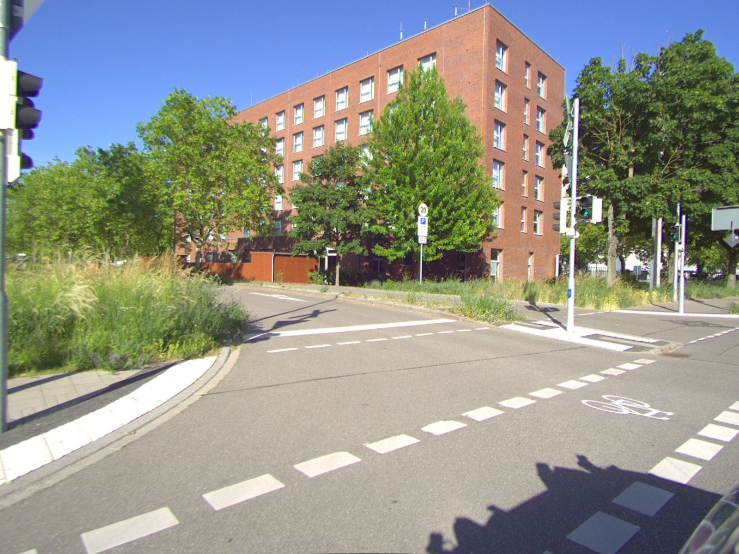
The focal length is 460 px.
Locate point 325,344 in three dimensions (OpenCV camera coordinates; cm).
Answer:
(-77, 113, 798)

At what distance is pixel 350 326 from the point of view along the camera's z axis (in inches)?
399

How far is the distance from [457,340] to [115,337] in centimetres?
593

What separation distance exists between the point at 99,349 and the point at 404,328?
6007mm

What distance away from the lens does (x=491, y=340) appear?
362 inches

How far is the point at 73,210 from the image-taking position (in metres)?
42.9

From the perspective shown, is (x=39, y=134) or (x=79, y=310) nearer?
(x=39, y=134)

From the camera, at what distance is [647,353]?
8589 millimetres

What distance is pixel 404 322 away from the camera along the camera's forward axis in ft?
36.3

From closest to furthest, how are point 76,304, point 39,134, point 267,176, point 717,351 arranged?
point 39,134
point 76,304
point 717,351
point 267,176

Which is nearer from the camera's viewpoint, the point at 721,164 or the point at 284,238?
the point at 721,164

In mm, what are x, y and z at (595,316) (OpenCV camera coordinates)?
(6795, 1136, 13848)

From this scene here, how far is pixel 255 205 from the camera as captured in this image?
36.1 meters

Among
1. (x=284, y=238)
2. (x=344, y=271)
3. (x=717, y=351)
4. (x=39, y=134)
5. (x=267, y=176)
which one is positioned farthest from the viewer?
(x=284, y=238)

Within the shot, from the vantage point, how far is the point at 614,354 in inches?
328

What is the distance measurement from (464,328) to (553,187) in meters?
36.9

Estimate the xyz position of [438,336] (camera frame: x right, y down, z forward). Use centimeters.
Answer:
(139, 117, 931)

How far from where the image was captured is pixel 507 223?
36989mm

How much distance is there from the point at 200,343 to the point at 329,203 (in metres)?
24.6

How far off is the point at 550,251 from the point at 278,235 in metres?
26.6

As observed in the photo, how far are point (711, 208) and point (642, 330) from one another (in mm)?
15214

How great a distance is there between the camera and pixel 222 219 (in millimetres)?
35454

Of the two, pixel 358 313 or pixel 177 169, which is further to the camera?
pixel 177 169
